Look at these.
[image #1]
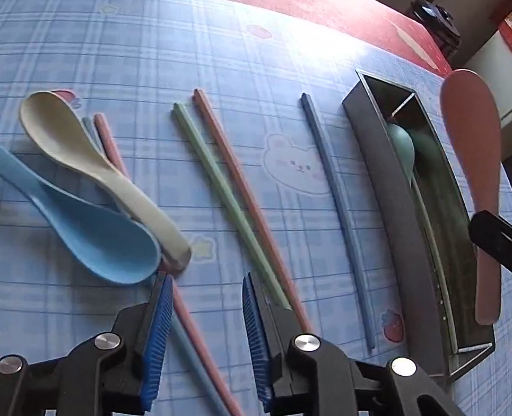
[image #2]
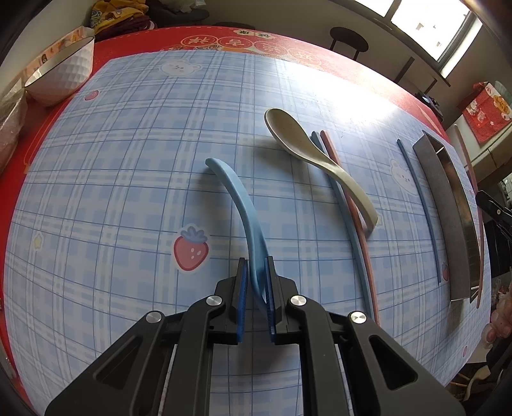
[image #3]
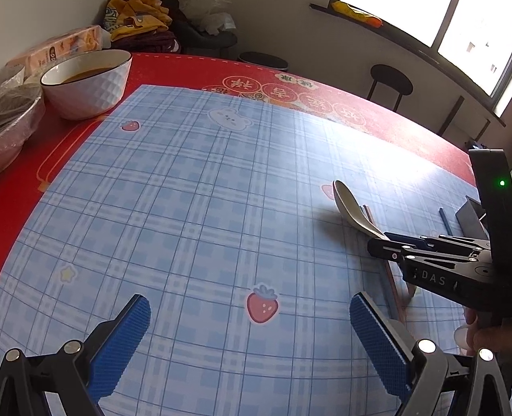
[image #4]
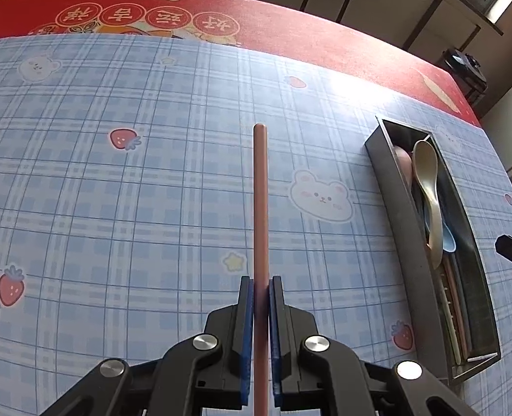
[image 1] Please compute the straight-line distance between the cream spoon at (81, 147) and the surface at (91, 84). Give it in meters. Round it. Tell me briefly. It's about 0.07 m.
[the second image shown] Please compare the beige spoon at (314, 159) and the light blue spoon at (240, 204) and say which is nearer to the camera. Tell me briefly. The light blue spoon, I think.
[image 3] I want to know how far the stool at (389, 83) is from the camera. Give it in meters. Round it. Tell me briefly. Roughly 1.02 m.
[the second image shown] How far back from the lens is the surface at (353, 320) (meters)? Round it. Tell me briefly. Looks like 0.06 m.
